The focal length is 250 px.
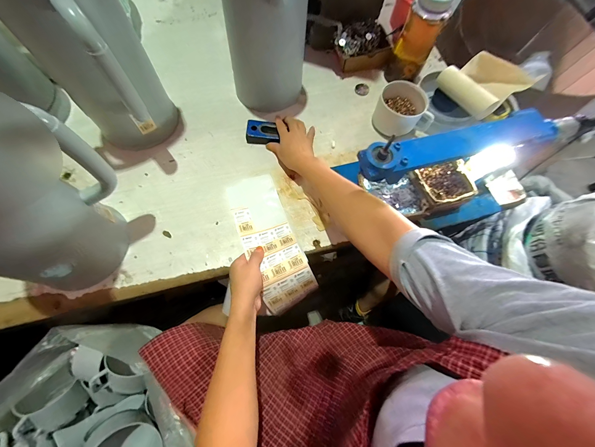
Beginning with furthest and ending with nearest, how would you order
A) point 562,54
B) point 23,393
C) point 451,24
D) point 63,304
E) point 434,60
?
point 562,54, point 451,24, point 434,60, point 23,393, point 63,304

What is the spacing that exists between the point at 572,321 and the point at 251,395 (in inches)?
14.41

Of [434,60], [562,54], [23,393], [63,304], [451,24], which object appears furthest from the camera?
[562,54]

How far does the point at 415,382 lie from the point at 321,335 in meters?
0.288

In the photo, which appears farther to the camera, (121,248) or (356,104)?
(356,104)

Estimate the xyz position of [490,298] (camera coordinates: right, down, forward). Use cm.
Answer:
(17.6, 6.9, 23.1)

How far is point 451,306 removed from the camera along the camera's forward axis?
25.7cm

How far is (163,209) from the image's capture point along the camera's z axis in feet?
1.770

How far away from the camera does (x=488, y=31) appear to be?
1255mm

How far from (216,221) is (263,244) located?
0.119 meters

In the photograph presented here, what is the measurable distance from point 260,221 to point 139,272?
0.253 m

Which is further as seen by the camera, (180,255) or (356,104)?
(356,104)

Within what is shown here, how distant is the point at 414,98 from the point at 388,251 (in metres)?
0.461

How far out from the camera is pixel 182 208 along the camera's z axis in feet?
1.788

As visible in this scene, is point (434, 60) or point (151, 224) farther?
point (434, 60)

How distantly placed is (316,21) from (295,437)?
0.925m

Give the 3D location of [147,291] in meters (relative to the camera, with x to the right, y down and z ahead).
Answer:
(-0.289, 0.130, 0.488)

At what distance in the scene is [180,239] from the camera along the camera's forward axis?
20.42 inches

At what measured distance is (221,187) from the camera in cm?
56.0

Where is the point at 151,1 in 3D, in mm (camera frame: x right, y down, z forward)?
(-442, -672, 769)

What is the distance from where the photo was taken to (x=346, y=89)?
2.268ft

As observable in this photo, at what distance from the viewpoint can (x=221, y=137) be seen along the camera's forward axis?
613 mm

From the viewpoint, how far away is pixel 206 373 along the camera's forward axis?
0.401 m
